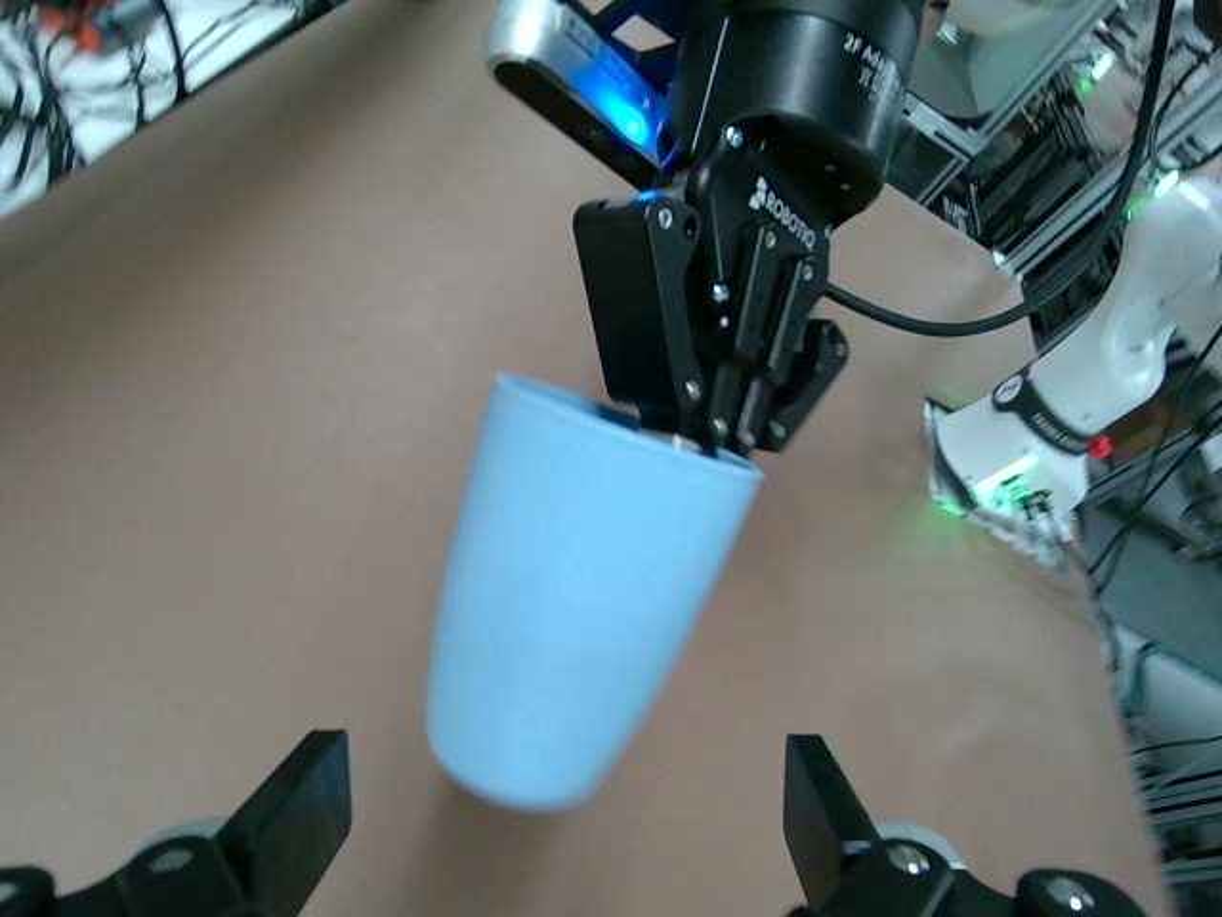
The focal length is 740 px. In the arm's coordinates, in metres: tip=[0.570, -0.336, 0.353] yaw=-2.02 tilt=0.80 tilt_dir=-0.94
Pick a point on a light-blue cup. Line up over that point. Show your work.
Light-blue cup: pixel (596, 533)
Where the gripper would land: (339, 888)
Gap right in the image ≈ 0.026 m
Gap up in the image ≈ 0.081 m
Image right, in the arm's axes = (cos(yaw), sin(yaw)) = (cos(-2.02), sin(-2.02)) = (-0.434, -0.901)
Image up, in the arm's axes = (-sin(yaw), cos(yaw)) = (0.901, -0.434)
Move = gap right × image right + gap up × image up = 0.026 × (-0.434, -0.901) + 0.081 × (0.901, -0.434) = (0.062, -0.059) m
Goal = tip + move = (0.570, -0.336) + (0.062, -0.059) = (0.632, -0.395) m
Distance to move = √(0.062² + (-0.059)²) = 0.086 m
Lined up before moving (within 0.02 m)? 0.086 ≥ 0.02, so no
